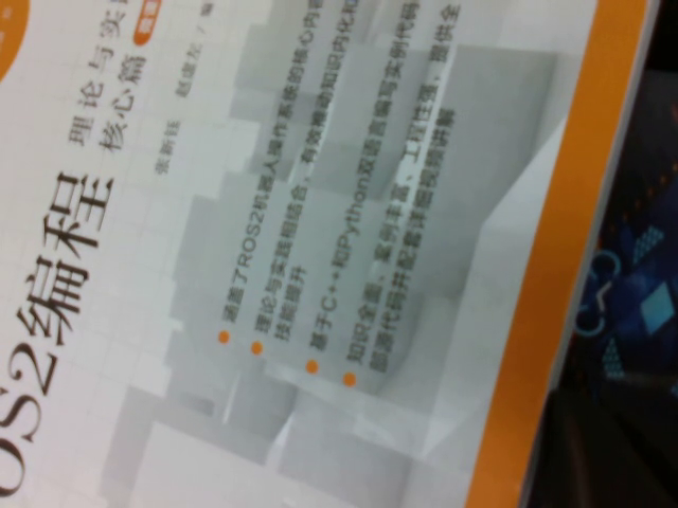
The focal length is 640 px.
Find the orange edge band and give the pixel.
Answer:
(551, 319)

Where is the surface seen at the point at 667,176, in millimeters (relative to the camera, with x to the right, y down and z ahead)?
(63, -18, 124)

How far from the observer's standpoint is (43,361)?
0.158 metres

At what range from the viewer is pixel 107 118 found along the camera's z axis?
15.9 cm

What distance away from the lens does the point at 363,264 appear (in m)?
0.129

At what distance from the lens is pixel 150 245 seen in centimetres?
15.0

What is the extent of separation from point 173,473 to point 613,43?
122 mm

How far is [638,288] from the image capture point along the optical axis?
0.124 meters

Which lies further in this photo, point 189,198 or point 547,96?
point 189,198

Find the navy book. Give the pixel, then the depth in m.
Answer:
[625,307], 0.124 m

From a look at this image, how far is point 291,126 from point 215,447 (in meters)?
0.071

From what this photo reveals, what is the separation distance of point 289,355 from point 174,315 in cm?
3.0

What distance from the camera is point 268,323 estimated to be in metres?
0.136

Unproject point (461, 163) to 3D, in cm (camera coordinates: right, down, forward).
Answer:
(2.4, -2.0, 12.4)

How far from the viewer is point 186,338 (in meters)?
0.144

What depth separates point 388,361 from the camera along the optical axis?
0.124 metres

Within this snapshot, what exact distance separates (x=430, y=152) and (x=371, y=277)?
0.027 metres

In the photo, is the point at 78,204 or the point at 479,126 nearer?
the point at 479,126
